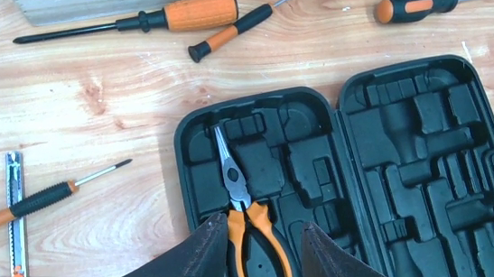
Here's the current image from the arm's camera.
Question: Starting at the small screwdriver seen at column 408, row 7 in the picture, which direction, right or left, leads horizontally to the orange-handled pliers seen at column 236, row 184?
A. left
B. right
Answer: A.

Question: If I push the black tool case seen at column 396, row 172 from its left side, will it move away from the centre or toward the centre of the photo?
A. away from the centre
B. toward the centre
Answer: A.

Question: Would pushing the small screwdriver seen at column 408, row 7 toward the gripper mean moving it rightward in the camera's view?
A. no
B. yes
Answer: A.

